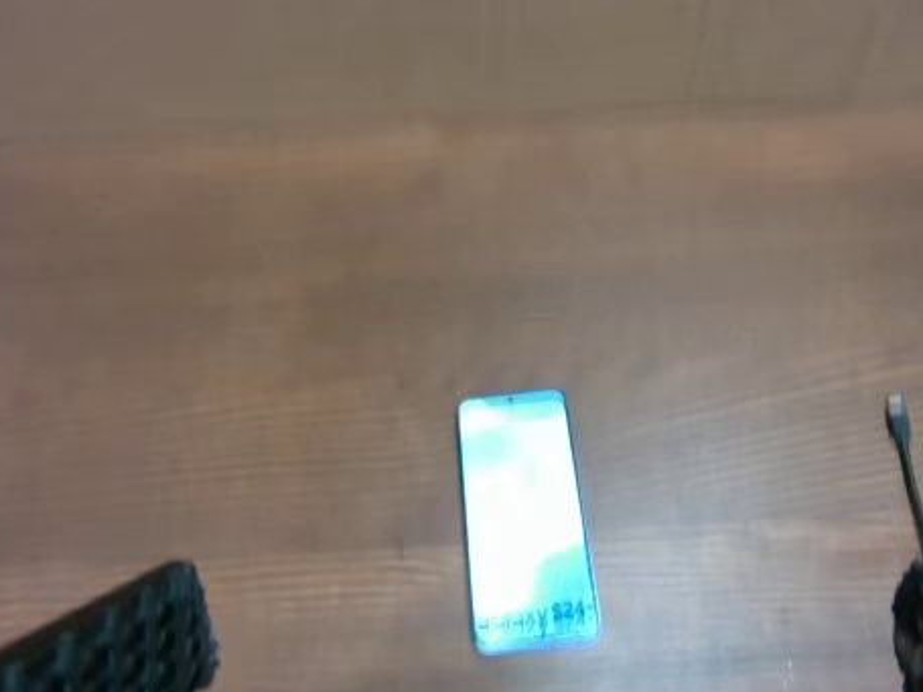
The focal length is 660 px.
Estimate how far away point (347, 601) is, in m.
0.404
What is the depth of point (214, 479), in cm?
44.1
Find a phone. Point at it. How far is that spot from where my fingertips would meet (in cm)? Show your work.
Where the fingertips would meet: at (528, 600), depth ≈ 9.5 cm
Phone: at (536, 611), depth ≈ 39.2 cm
Ahead = object depth - fingertip depth = 39.2 - 9.5 = 29.7 cm
Right of the fingertips ≈ 0.2 cm
Down from the fingertips ≈ 11.2 cm
Distance = sqrt(ahead^2 + right^2 + down^2) = sqrt(29.7^2 + 0.2^2 + 11.2^2) = 31.7 cm
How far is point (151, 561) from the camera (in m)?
0.418
